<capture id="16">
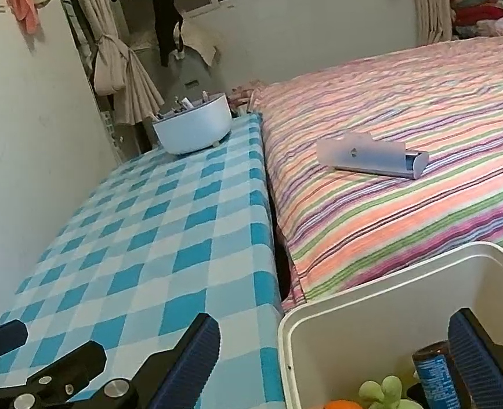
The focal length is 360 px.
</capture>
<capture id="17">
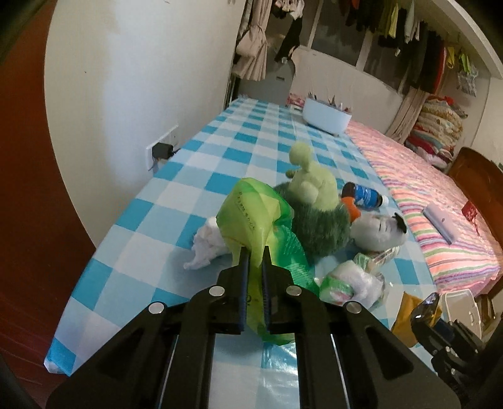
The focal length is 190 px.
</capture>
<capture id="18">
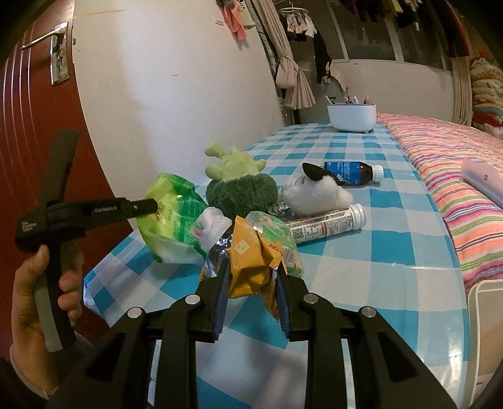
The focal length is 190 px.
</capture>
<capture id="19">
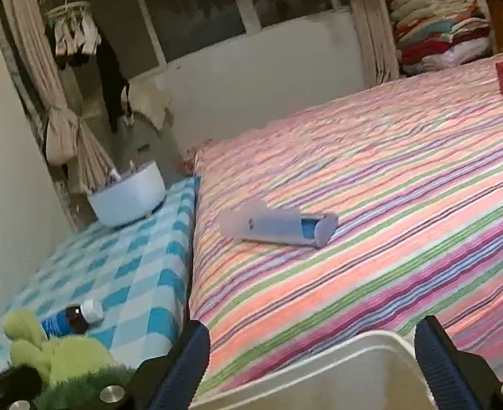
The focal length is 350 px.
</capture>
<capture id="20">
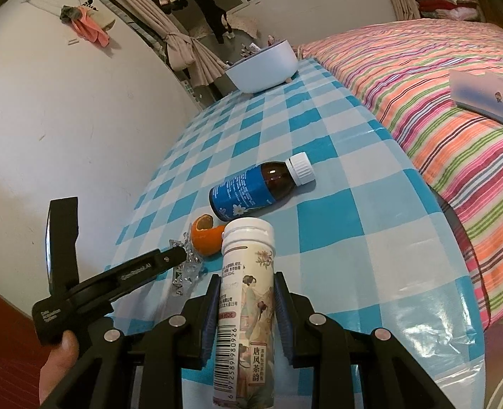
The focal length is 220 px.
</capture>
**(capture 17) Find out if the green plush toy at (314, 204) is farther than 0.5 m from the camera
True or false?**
false

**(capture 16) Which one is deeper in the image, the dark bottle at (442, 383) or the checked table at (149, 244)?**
checked table

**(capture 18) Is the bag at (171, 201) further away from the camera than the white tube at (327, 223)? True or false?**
true

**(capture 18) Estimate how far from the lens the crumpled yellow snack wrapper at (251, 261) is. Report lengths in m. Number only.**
0.106

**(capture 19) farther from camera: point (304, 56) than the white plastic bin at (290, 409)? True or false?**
true

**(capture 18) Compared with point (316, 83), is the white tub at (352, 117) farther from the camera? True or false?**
false

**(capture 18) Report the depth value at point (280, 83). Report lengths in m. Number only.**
1.392

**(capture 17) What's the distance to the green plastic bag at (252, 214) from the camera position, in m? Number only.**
0.120

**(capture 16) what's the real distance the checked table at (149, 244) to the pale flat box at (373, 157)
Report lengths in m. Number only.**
0.367

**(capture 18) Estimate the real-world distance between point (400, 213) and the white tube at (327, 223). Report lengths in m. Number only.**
0.128

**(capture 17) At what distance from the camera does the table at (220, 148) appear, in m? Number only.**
0.411

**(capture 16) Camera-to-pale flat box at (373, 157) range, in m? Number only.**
0.446

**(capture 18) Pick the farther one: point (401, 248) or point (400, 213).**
point (400, 213)

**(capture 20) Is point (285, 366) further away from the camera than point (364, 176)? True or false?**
false

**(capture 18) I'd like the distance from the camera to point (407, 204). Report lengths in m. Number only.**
0.229

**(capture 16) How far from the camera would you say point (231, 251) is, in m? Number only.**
0.445

